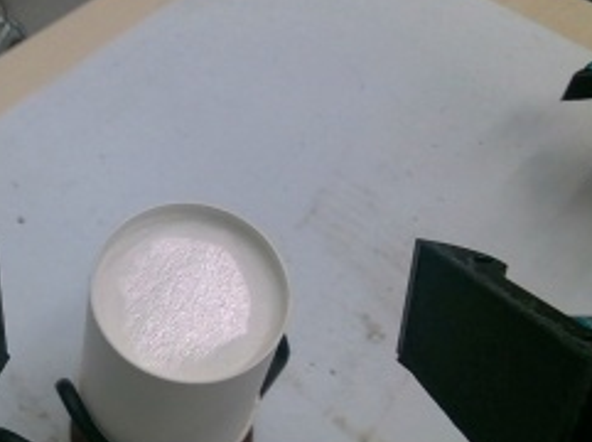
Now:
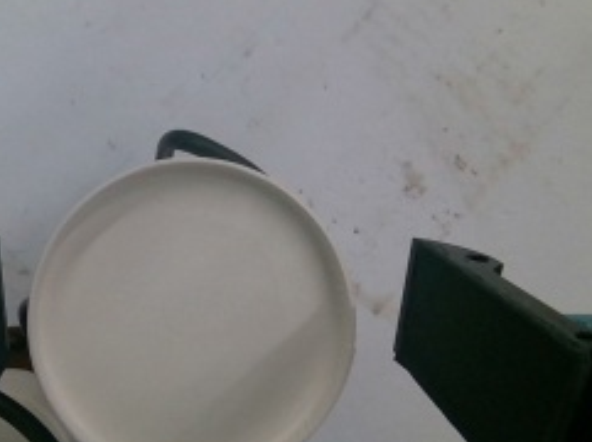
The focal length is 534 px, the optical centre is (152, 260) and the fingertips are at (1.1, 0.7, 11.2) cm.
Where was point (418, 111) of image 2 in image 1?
[366, 276]
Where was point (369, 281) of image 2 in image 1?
[352, 415]
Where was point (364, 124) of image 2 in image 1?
[324, 287]
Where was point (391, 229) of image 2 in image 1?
[363, 369]
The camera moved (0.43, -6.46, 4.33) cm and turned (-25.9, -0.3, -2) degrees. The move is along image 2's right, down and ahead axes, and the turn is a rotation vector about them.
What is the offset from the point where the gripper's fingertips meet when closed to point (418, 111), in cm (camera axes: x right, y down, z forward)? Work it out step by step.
Match in image 1: (366, 276)
Lens distortion: small
With the camera's turn undone = (366, 276) rotated by (25.9, 0.3, 2) degrees = (393, 29)
Parallax in y = 29 - 111 = -82 px
Pixels from centre = 29 - 260 = -231 px
Depth = (focal length * move down - pixels from centre * move ahead) / parallax = (534 * (-6.46) - (-231) * 4.33) / (-82) = (-3449.64 - (-1000.23)) / (-82) = -2449.41 / (-82) = 29.9 cm
Right of the camera = (x - centre x) * depth / focal length = (418 - 152) * 29.9 / 534 = 14.9 cm
Down from the camera = (y - centre y) * depth / focal length = (111 - 260) * 29.9 / 534 = -8.3 cm
Offset = (right, down, depth) - fingertips = (14.9, -8.3, 29.9) - (1.1, 0.7, 11.2) = (13.8, -9.0, 18.7) cm
Between the fingers? no
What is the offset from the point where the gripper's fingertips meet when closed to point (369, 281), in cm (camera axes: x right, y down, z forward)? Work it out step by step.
Match in image 1: (352, 415)
Lens distortion: small
With the camera's turn undone = (352, 415) rotated by (25.9, 0.3, 2) degrees = (348, 175)
Parallax in y = 175 - 281 = -106 px
Pixels from centre = 175 - 260 = -85 px
Depth = (focal length * move down - pixels from centre * move ahead) / parallax = (534 * (-6.46) - (-85) * 4.33) / (-106) = (-3449.64 - (-368.05)) / (-106) = -3081.59 / (-106) = 29.1 cm
Right of the camera = (x - centre x) * depth / focal length = (369 - 152) * 29.1 / 534 = 11.8 cm
Down from the camera = (y - centre y) * depth / focal length = (281 - 260) * 29.1 / 534 = 1.1 cm
Offset = (right, down, depth) - fingertips = (11.8, 1.1, 29.1) - (1.1, 0.7, 11.2) = (10.7, 0.4, 17.9) cm
Between the fingers? no
